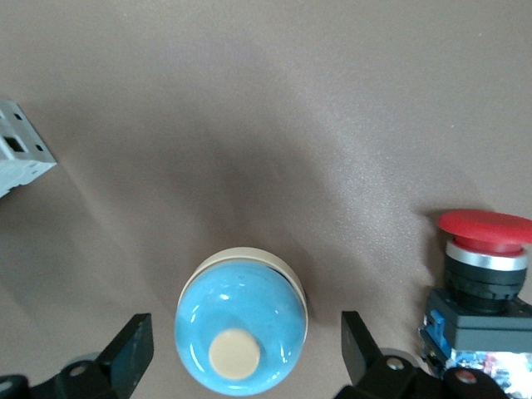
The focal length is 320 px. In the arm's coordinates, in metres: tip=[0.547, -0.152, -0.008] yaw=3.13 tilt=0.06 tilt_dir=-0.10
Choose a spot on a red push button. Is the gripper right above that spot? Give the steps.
Red push button: pixel (482, 265)
Where the gripper would land: (246, 317)
Offset right in the picture ~ 0.098 m
Offset up in the picture ~ 0.037 m
Picture right, in the arm's axes = (cos(yaw), sin(yaw)) = (cos(3.13), sin(3.13)) = (-1.000, 0.012)
Picture up, in the arm's axes = (-sin(yaw), cos(yaw)) = (-0.012, -1.000)
Move = offset right * picture right + offset up * picture up = 0.098 * (-1.000, 0.012) + 0.037 * (-0.012, -1.000) = (-0.098, -0.036) m
New position = tip + move = (0.547, -0.152) + (-0.098, -0.036) = (0.449, -0.188) m
Distance to move = sqrt((-0.098)**2 + (-0.036)**2) = 0.104 m
Lined up (within 0.02 m)? 0.104 >= 0.02, so no
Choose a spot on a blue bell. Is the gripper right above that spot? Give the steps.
Blue bell: pixel (241, 324)
Where the gripper would land: (246, 317)
Offset right in the picture ~ 0.003 m
Offset up in the picture ~ 0.016 m (measured parallel to the ground, though from here the point appears below the landing spot)
Picture right, in the arm's axes = (cos(yaw), sin(yaw)) = (cos(3.13), sin(3.13)) = (-1.000, 0.012)
Picture up, in the arm's axes = (-sin(yaw), cos(yaw)) = (-0.012, -1.000)
Move = offset right * picture right + offset up * picture up = 0.003 * (-1.000, 0.012) + 0.016 * (-0.012, -1.000) = (-0.003, -0.016) m
New position = tip + move = (0.547, -0.152) + (-0.003, -0.016) = (0.544, -0.168) m
Distance to move = sqrt((-0.003)**2 + (-0.016)**2) = 0.016 m
Lined up (within 0.02 m)? 0.016 < 0.02, so yes
